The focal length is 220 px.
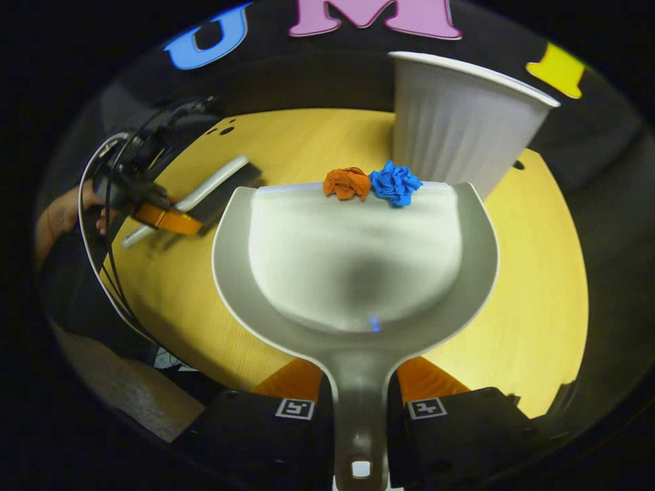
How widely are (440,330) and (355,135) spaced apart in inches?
14.39

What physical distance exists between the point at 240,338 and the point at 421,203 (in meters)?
0.244

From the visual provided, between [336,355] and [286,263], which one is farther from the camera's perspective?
[286,263]

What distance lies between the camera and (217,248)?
156 millimetres

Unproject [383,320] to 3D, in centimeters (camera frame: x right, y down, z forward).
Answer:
(4.0, 6.2, 14.6)

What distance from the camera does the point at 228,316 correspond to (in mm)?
227

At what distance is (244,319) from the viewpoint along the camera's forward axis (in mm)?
126

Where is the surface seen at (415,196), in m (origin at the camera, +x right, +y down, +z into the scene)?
(0.074, -0.049, 0.171)

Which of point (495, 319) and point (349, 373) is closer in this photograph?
point (349, 373)

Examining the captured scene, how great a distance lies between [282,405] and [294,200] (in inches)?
6.78

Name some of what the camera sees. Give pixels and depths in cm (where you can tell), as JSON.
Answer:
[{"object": "orange paper ball", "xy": [346, 183], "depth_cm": 17.1}, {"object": "white ribbed garbage bin", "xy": [459, 136]}, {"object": "dustpan", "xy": [358, 273], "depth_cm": 16.4}]

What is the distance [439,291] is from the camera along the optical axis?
0.146 metres

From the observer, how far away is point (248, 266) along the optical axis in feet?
0.579

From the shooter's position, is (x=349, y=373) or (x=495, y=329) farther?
(x=495, y=329)

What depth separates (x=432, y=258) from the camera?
157 mm

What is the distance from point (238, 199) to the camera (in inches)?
7.26

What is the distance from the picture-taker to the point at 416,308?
0.145m

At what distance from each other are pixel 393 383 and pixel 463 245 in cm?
13.3
